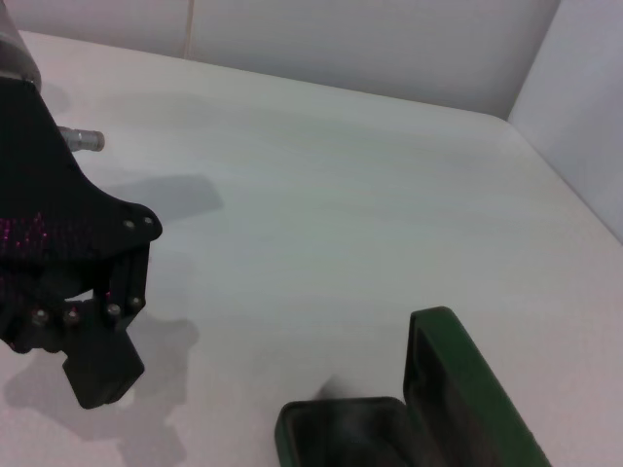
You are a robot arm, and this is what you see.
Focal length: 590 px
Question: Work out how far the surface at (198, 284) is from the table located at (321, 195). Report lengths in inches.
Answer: approx 6.0 in

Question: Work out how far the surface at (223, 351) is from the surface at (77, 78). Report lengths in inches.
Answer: approx 12.4 in

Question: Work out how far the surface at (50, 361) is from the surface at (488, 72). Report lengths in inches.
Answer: approx 23.9 in

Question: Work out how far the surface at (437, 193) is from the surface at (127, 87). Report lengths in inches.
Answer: approx 11.3 in

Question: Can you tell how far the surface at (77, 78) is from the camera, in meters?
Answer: The camera is 0.503 m from the surface at (77, 78).

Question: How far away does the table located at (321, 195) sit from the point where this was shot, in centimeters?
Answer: 46.4 cm from the camera.

